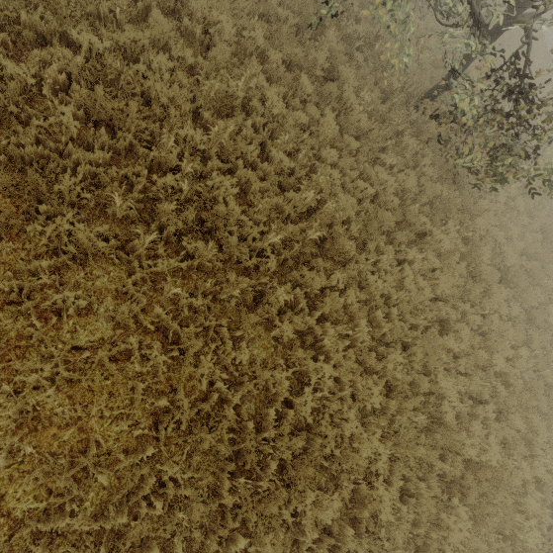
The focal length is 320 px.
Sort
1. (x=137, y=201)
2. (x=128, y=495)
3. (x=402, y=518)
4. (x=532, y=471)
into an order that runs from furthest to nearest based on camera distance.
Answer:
(x=532, y=471) > (x=402, y=518) > (x=137, y=201) > (x=128, y=495)

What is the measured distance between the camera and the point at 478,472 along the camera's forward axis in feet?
21.7

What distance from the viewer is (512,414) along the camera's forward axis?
824 cm

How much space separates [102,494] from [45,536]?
0.62 metres

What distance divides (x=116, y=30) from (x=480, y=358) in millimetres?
10293

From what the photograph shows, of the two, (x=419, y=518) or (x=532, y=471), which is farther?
(x=532, y=471)

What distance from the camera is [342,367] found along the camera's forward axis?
580cm

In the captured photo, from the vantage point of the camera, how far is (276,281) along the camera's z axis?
18.8 ft

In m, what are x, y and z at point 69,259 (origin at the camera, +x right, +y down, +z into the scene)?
(-2.90, -0.23, 4.35)

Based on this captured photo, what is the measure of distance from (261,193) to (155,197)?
2134mm

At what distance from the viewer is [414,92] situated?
10.2 meters

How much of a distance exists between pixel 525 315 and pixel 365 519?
8423 mm

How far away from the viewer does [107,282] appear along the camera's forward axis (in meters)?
4.34

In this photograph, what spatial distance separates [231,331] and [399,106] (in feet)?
28.9

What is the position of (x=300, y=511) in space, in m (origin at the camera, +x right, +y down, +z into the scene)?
(0.36, 3.70, 4.88)

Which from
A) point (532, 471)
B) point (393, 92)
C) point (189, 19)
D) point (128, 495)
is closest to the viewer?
point (128, 495)

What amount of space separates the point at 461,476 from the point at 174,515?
628cm

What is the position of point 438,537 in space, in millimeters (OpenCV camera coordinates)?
(3000, 4861, 5831)

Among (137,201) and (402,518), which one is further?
(402,518)

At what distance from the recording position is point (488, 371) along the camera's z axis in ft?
27.7

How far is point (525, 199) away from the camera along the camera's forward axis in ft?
42.7

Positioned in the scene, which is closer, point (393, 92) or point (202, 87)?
point (202, 87)

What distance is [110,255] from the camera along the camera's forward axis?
14.4 ft
